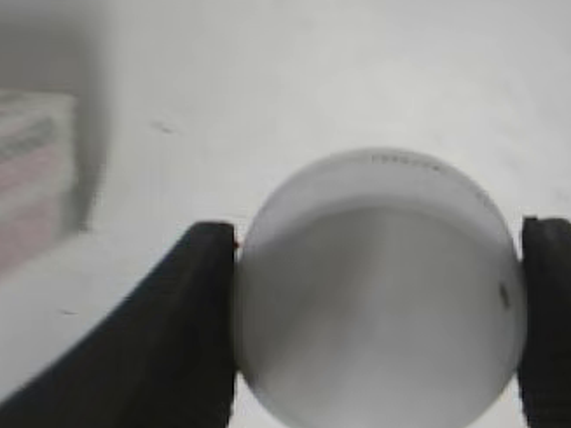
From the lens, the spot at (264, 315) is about 11.3 cm away.
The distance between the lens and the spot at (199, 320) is 9.9 cm.
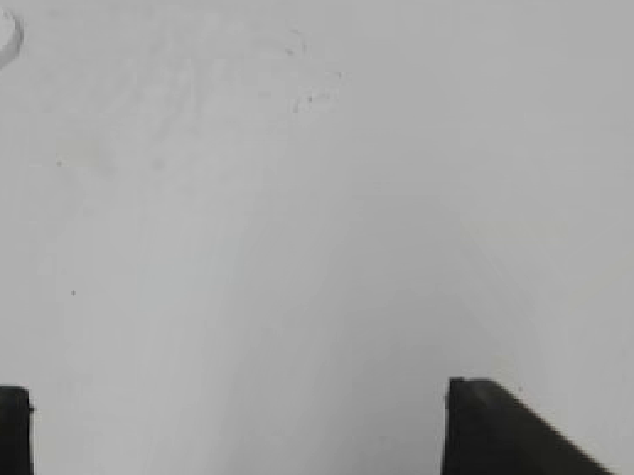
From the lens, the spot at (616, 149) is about 42.6 cm away.
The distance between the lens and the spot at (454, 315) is 37.6 cm.
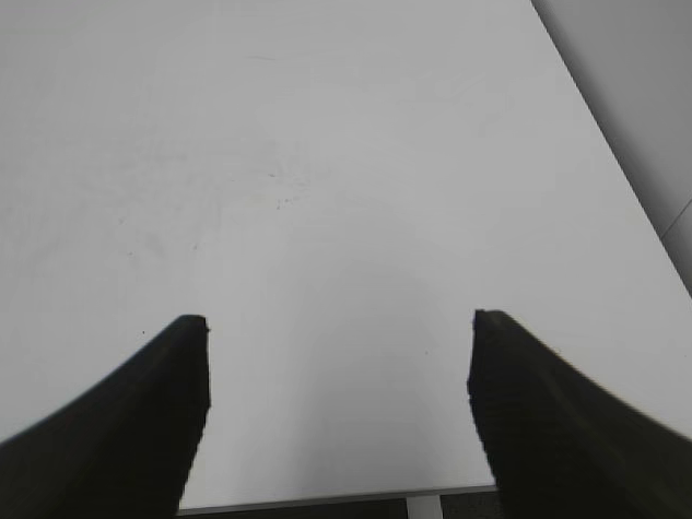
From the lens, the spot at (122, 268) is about 41.7 cm away.
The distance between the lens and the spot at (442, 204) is 46.4 cm.
